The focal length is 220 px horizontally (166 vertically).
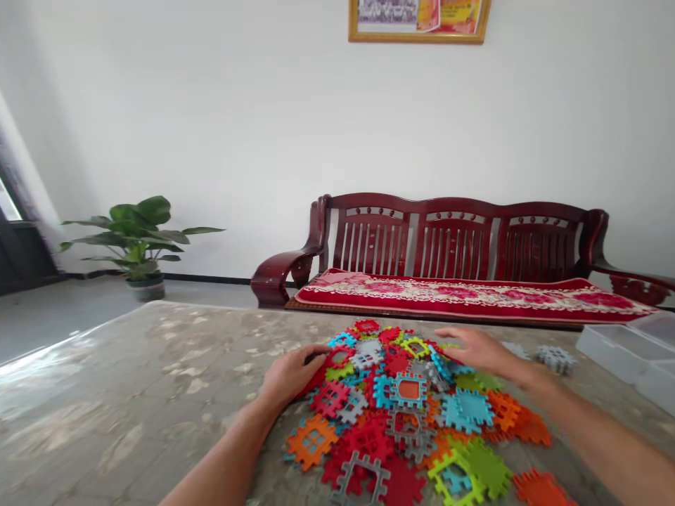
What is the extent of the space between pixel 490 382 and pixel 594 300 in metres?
1.140

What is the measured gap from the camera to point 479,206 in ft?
3.902

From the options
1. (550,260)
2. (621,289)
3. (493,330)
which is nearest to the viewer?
(493,330)

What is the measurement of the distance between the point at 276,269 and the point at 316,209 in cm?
60.4

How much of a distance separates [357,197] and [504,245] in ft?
3.222

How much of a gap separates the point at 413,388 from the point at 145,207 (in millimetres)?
1874

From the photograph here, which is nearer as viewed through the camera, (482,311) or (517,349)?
(517,349)

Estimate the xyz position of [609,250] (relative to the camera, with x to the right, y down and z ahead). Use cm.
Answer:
(470.2, -6.2, 297.2)

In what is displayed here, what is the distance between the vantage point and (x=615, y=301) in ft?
2.731

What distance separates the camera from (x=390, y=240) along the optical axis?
1328 mm

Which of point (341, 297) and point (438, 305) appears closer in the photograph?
point (438, 305)

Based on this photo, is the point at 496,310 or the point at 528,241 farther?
the point at 528,241

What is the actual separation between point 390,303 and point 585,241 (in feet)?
4.388

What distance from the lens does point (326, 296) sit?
97.5 centimetres

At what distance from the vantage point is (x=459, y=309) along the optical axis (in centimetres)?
81.6

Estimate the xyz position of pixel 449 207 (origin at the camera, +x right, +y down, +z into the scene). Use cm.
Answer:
(66.8, -36.6, 122.3)

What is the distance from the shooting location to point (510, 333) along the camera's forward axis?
0.491m

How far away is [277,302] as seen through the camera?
3.142 ft

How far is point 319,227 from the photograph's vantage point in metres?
1.386

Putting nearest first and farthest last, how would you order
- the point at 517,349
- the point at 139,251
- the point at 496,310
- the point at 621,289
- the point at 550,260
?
1. the point at 517,349
2. the point at 496,310
3. the point at 621,289
4. the point at 550,260
5. the point at 139,251

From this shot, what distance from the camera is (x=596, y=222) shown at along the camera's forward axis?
3.250 feet

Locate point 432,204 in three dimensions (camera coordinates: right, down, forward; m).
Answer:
(0.560, -0.391, 1.233)

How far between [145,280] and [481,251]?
2250mm
